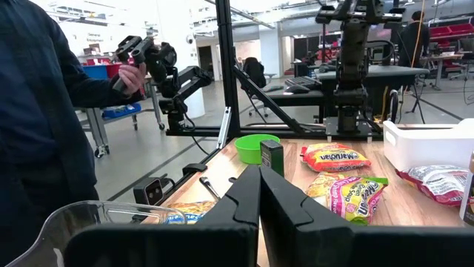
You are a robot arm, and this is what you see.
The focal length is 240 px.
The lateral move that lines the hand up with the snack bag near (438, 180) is 0.319 m to the right.
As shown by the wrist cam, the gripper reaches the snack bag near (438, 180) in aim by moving down.
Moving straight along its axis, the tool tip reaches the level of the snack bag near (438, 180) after 0.245 m.
